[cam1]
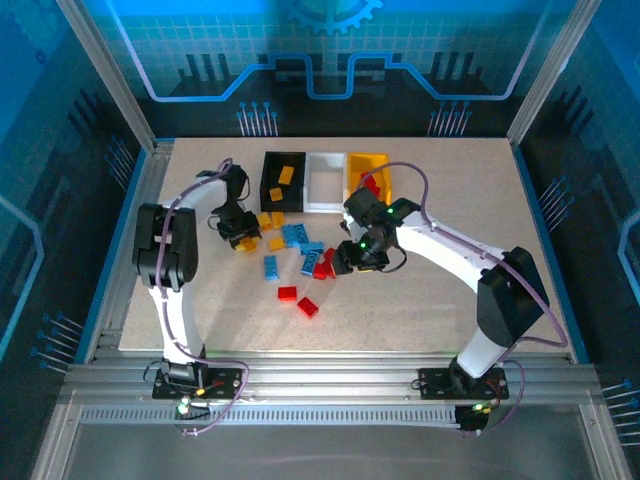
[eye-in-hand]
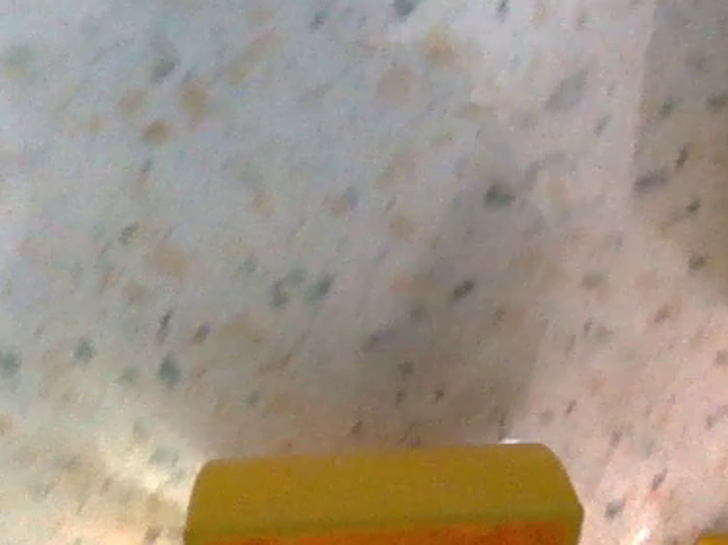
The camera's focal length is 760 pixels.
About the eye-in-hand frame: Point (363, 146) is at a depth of 2.9 inches.
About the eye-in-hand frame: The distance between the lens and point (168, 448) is 3.5 inches.
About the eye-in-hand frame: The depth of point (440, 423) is 3.6 inches.
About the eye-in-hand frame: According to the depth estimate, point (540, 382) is 3.5 inches from the camera.
